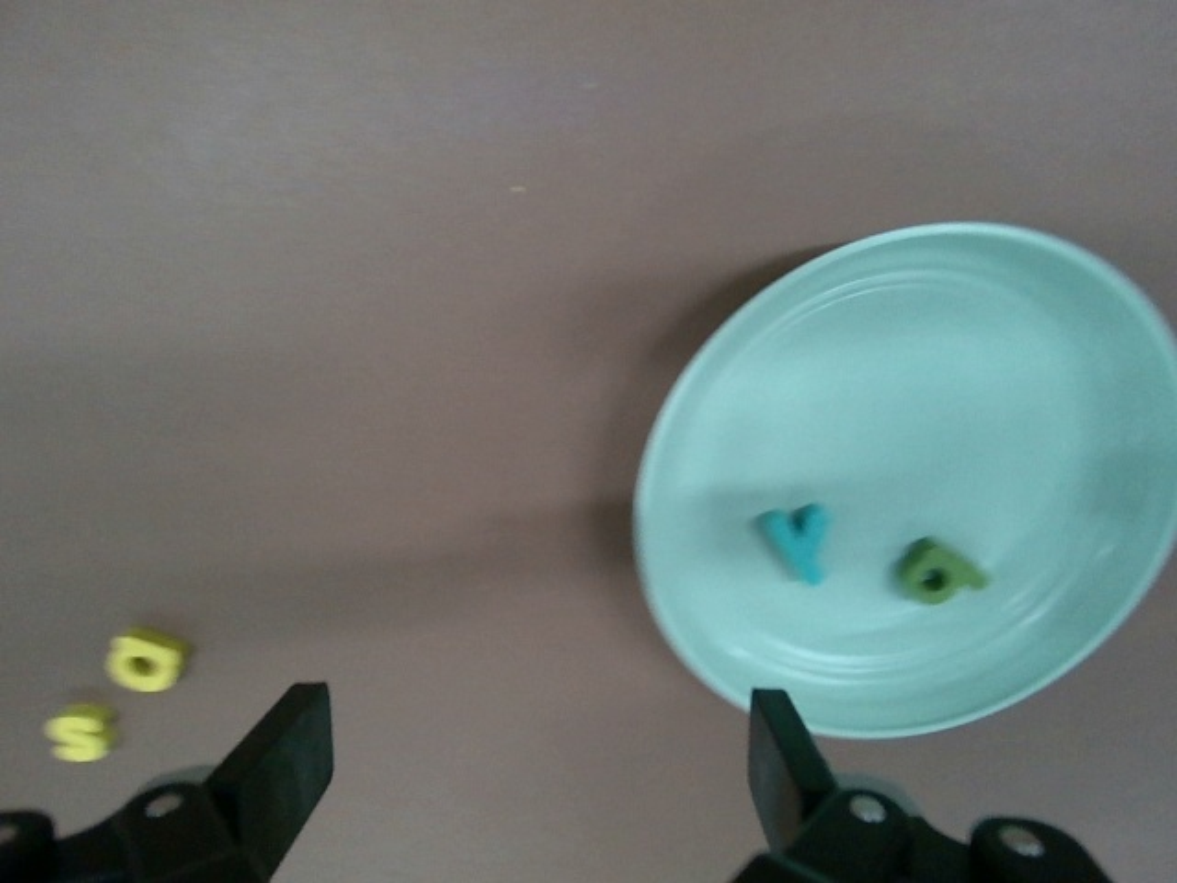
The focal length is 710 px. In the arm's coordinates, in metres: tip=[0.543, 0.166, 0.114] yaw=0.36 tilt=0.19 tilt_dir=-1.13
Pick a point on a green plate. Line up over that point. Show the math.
Green plate: at (962, 385)
Going straight down, the gripper lands at: (557, 504)
Gap right in the image ≈ 0.151 m
Gap up in the image ≈ 0.047 m
Image right, in the arm's axes = (cos(yaw), sin(yaw)) = (cos(0.36), sin(0.36)) = (0.936, 0.352)
Image up, in the arm's axes = (-sin(yaw), cos(yaw)) = (-0.352, 0.936)
Move = gap right · image right + gap up · image up = 0.151 · (0.936, 0.352) + 0.047 · (-0.352, 0.936) = (0.125, 0.097) m
Goal = tip + move = (0.543, 0.166) + (0.125, 0.097) = (0.668, 0.263) m
Distance to move = √(0.125² + 0.097²) = 0.158 m
Already lined up (within 0.02 m)? 0.158 ≥ 0.02, so no
